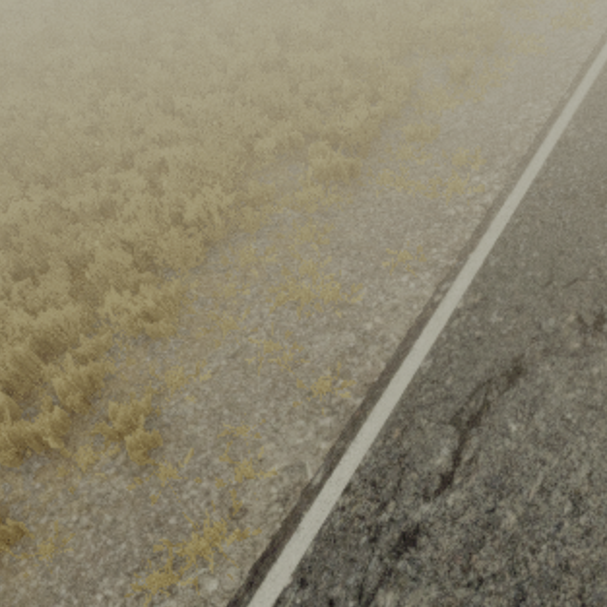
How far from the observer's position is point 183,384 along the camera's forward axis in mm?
6345

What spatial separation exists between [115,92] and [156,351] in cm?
644

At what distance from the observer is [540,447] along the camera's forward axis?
514 centimetres

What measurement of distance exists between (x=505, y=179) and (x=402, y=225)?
1625 mm

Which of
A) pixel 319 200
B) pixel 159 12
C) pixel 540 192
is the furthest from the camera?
pixel 159 12

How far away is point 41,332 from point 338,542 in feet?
13.6

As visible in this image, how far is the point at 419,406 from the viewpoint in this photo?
5.65 meters

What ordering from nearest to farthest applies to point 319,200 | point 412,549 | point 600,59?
point 412,549 < point 319,200 < point 600,59

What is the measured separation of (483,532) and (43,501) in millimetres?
3834

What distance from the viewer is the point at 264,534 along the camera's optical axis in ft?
16.8

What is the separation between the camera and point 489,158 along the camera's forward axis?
8641mm

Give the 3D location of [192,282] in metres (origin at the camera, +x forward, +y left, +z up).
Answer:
(7.58, 1.32, 0.26)

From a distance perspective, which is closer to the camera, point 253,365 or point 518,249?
point 253,365

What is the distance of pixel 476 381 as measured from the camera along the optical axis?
5740 millimetres

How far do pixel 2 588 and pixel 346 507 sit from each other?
286 centimetres

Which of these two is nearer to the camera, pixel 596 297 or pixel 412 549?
pixel 412 549

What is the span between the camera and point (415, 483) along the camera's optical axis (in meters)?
5.09

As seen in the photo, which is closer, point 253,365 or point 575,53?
point 253,365

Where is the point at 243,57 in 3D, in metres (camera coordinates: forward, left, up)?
(11.27, 1.07, 4.48)

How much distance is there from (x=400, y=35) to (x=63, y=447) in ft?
29.6

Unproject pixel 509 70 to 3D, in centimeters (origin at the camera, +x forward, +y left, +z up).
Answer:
(1042, -353, 398)

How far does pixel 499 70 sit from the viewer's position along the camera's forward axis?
10.5 meters

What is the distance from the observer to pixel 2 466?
237 inches
